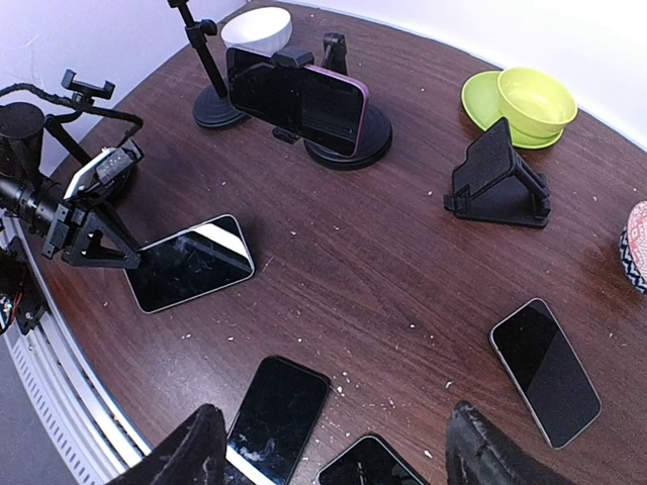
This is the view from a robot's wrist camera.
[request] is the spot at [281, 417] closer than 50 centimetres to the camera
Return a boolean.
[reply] true
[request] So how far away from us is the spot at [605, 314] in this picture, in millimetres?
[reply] 285
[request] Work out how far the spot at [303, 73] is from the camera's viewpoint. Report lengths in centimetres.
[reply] 25.0
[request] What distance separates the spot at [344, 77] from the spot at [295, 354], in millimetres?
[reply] 250
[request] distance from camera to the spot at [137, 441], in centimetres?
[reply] 29.1
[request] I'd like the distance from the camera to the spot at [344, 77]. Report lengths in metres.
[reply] 0.239
